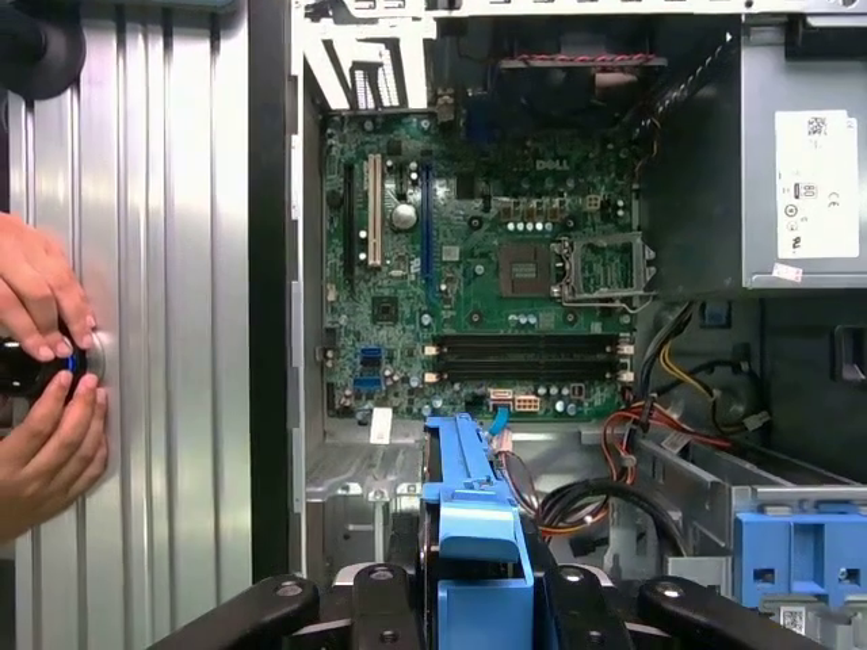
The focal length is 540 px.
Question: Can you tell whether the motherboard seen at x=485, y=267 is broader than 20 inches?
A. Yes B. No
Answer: B

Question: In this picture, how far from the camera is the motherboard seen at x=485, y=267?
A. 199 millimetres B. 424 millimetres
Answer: B

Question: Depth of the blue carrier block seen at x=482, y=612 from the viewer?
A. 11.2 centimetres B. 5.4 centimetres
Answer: A

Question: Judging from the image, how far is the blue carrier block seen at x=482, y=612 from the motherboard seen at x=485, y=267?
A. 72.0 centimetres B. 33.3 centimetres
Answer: B

